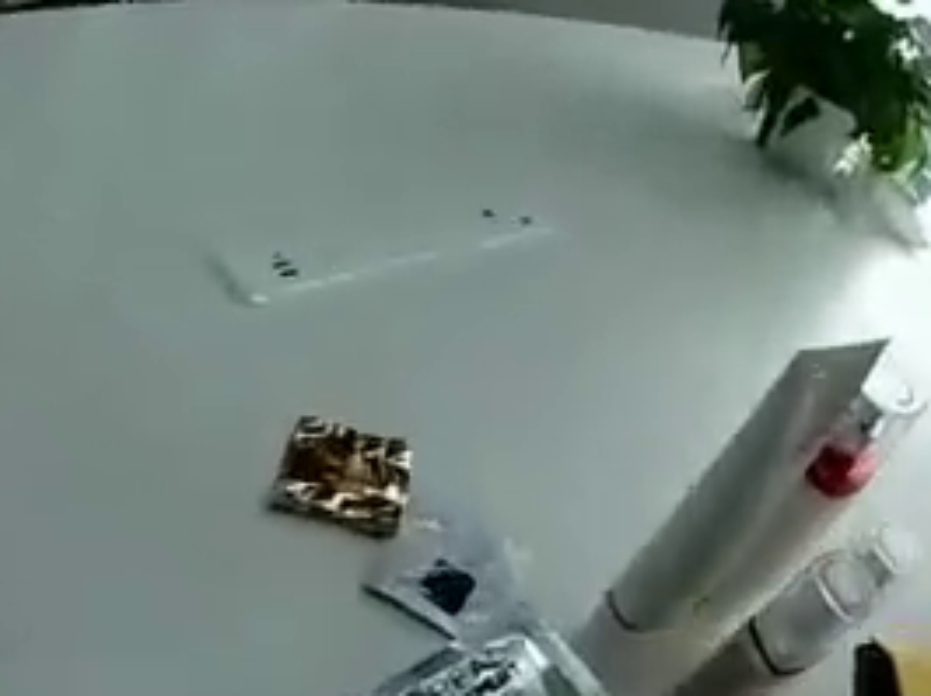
The distance between the lens and the small gold packet is 355 mm.
To grasp the small gold packet, the gripper must open about 63 mm.
